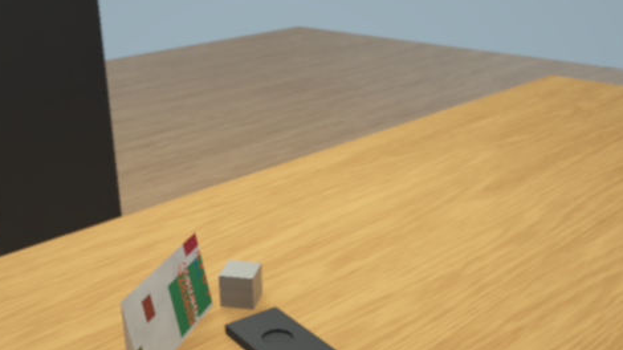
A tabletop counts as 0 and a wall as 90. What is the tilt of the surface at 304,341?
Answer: around 0°
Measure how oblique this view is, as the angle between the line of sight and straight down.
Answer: around 70°
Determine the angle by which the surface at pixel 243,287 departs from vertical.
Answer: around 0°
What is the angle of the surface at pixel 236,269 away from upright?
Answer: around 89°
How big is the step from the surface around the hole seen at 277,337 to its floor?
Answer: around 3 millimeters
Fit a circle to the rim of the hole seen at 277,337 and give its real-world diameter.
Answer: around 25 millimeters
